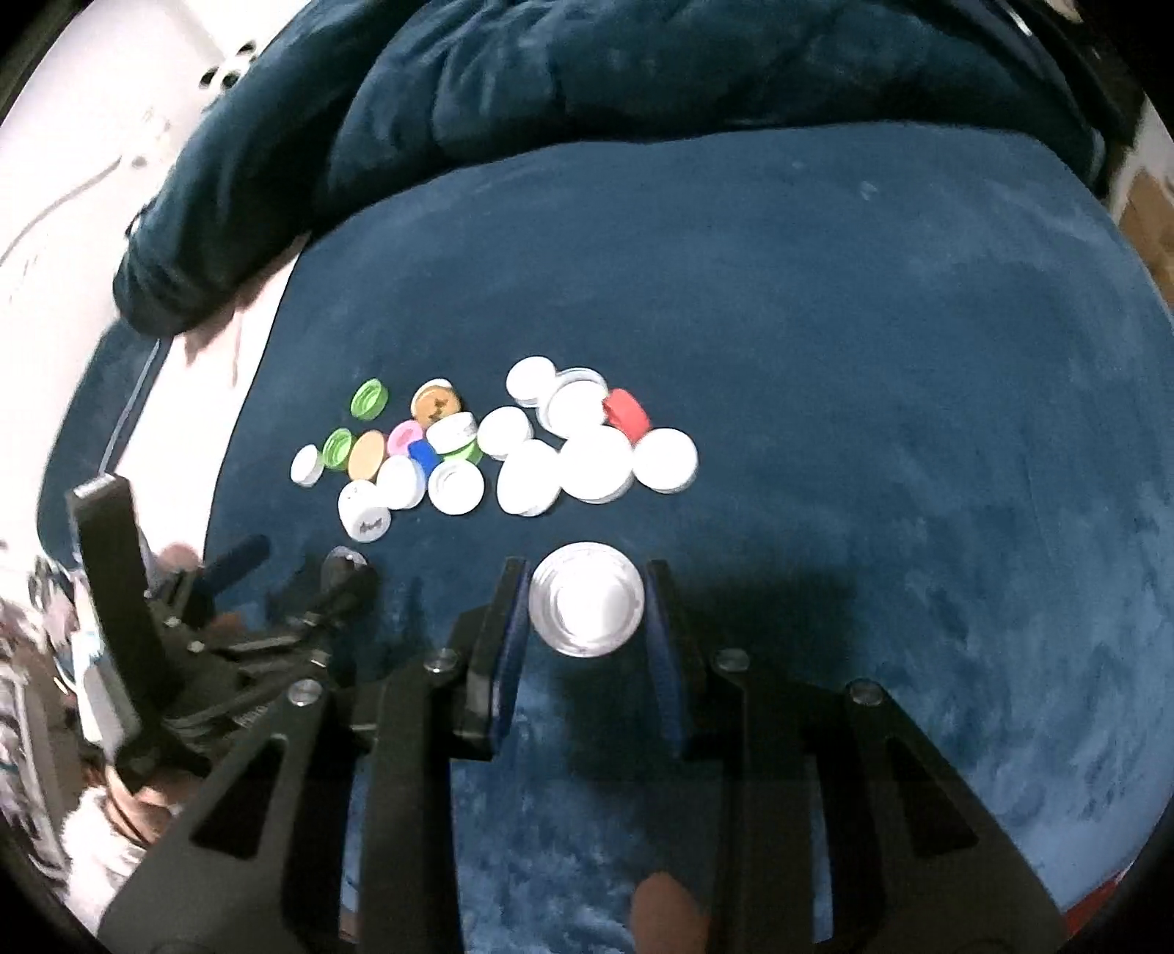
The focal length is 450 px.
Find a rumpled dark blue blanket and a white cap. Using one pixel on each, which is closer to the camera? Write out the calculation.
Rumpled dark blue blanket: at (588, 89), depth ≈ 30.5 cm
White cap: at (588, 610), depth ≈ 11.7 cm
Compare the depths: 11.7 < 30.5
Answer: white cap
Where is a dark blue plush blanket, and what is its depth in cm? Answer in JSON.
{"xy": [881, 368], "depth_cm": 20.8}
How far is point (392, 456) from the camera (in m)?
0.282
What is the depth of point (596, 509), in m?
0.230
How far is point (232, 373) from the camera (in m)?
0.454
